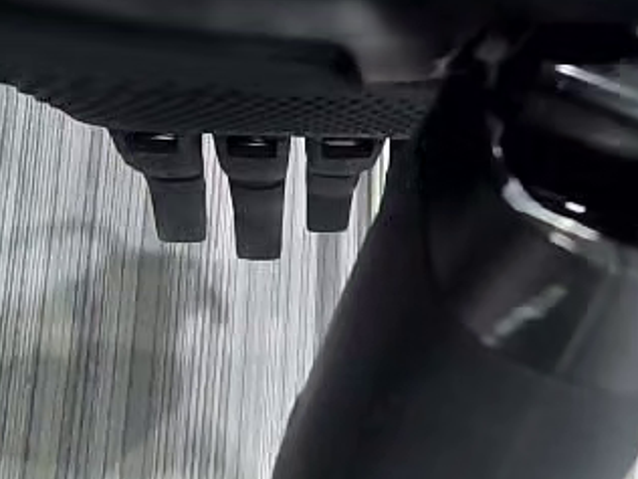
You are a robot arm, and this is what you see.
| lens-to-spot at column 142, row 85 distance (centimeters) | 7 |
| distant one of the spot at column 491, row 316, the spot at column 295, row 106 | spot at column 295, row 106 |
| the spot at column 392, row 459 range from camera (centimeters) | 7 |
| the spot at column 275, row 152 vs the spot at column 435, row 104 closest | spot at column 435, row 104 |
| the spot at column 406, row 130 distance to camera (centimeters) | 8 |
